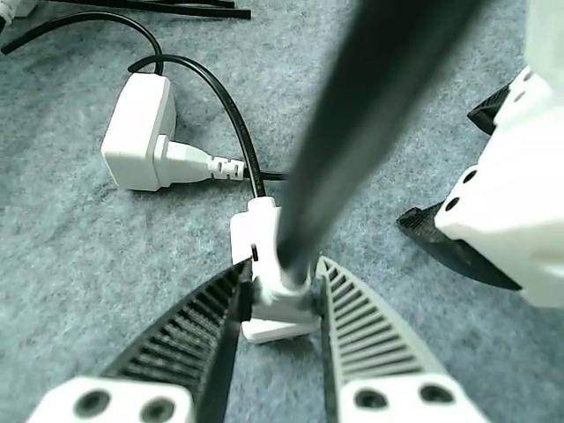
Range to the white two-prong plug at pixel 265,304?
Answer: 13.2cm
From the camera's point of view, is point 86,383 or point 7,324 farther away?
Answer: point 7,324
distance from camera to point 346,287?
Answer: 11.2cm
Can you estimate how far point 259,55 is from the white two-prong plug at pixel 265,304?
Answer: 19.4cm
